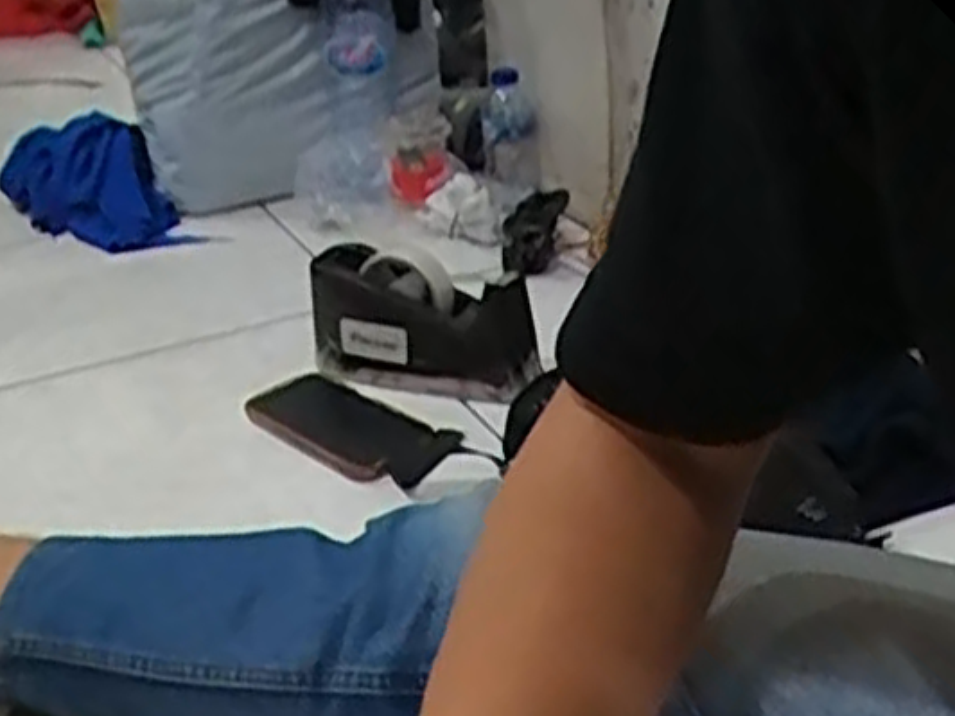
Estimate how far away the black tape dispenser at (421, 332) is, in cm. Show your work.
Endpoints: (311, 307), (539, 350)
Actual size ≈ 19.4 cm
Size in pixels = sqrt((539 - 311)^2 + (350 - 307)^2) = 232 px
Focal length ≈ 1170 px
Distance from the camera = focal length * actual size / size in pixels = 1170 * 19.4 / 232 = 97.8 cm
